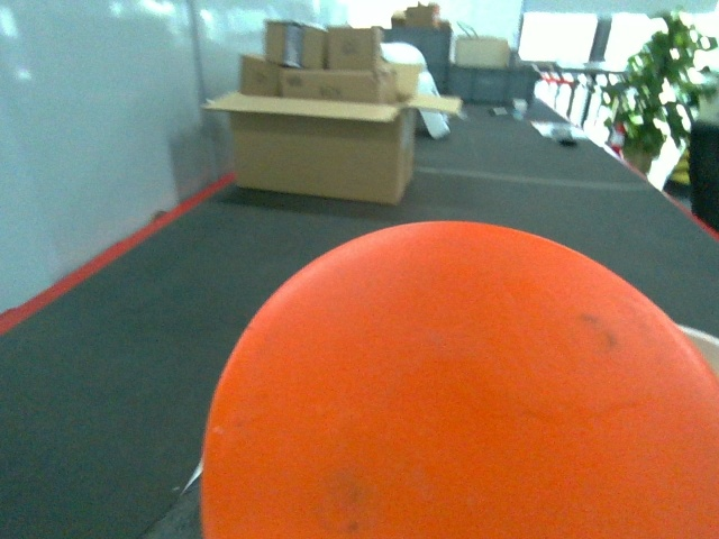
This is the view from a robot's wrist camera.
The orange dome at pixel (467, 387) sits 6.4 cm from the camera.
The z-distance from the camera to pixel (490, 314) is 7.0 cm.
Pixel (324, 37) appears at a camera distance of 111.1 cm.
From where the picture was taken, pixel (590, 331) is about 6.8 cm away.
